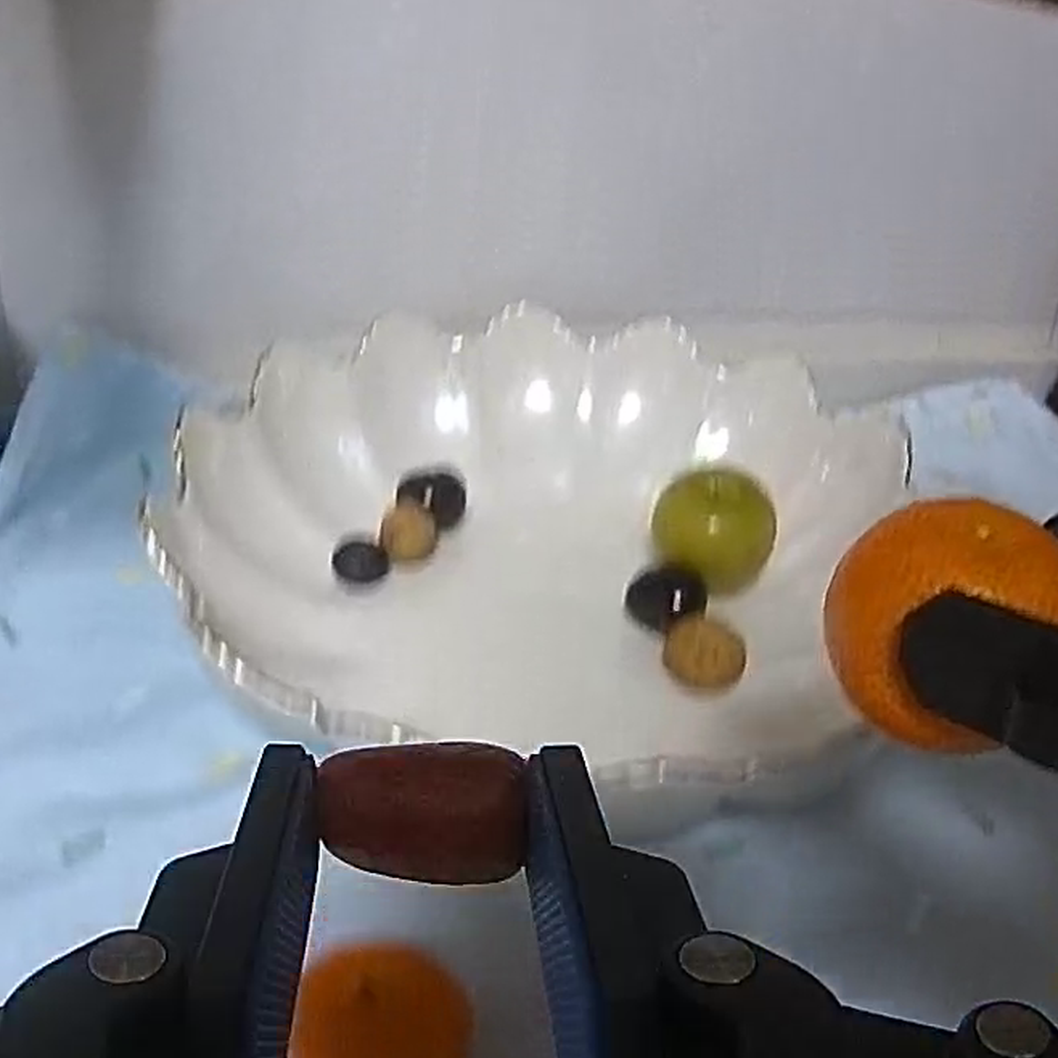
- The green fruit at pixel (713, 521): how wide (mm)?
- 47mm
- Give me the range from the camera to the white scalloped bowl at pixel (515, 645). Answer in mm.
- 350mm
